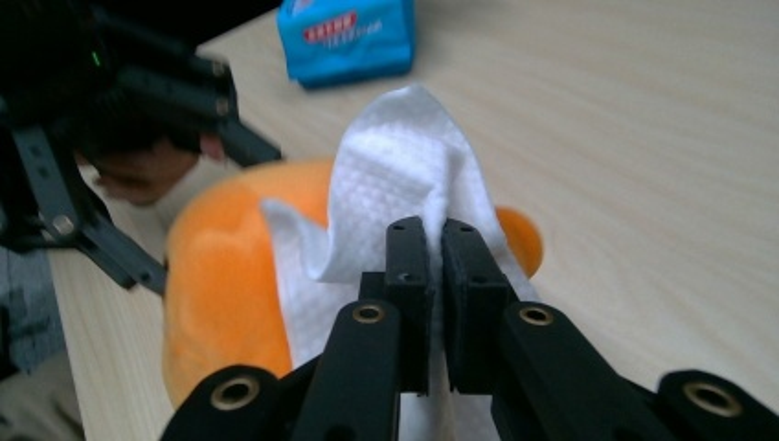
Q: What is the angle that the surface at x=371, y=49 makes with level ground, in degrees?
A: 70°
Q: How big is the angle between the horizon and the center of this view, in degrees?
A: 49°
